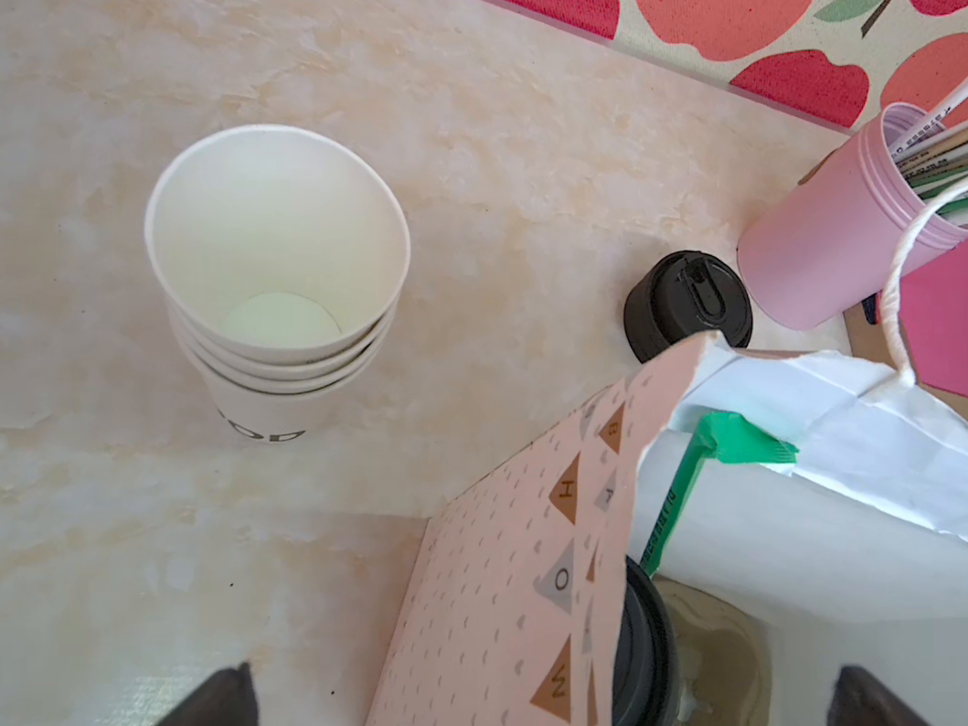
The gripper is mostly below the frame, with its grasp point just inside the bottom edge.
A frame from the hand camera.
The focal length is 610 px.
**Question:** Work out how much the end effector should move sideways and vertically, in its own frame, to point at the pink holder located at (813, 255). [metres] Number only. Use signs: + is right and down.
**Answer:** [0.21, 0.07]

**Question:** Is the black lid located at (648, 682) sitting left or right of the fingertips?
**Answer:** right

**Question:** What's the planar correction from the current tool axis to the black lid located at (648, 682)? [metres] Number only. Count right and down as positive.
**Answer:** [0.04, 0.10]

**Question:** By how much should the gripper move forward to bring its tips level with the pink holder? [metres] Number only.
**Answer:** 0.39

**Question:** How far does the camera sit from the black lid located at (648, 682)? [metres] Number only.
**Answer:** 0.20

